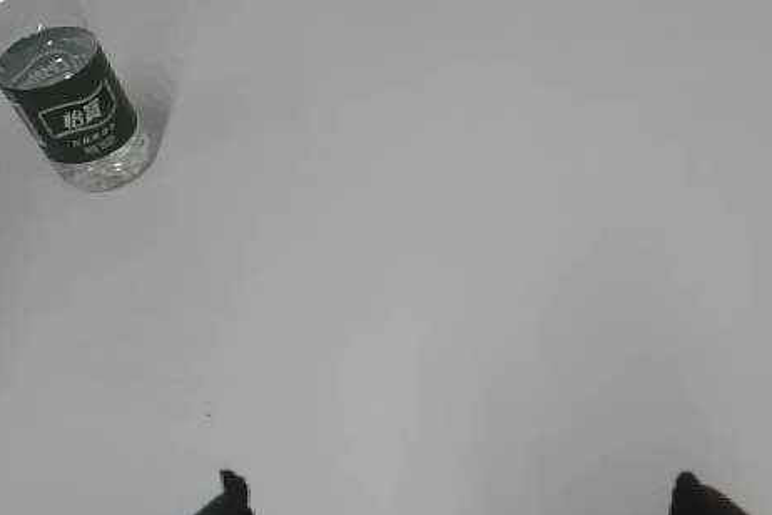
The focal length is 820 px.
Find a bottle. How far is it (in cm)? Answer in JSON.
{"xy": [42, 50], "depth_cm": 45.0}
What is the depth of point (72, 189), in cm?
51.8
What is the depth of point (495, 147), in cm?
50.1
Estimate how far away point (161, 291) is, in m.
0.459
